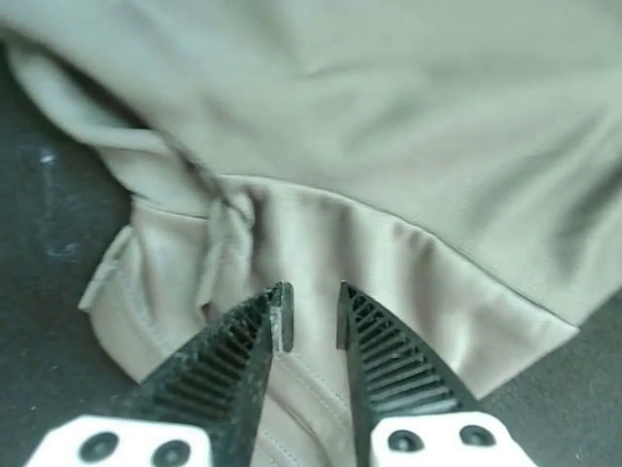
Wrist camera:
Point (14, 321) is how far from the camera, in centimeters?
It's about 16.2 centimeters away.
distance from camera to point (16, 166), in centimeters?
Roughly 15.0 centimeters from the viewpoint.
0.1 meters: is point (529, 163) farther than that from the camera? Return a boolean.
True
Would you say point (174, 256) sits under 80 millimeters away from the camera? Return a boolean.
False
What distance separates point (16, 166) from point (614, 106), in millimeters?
Roughly 207 millimeters in a straight line.
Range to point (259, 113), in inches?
Looks like 5.8 inches.
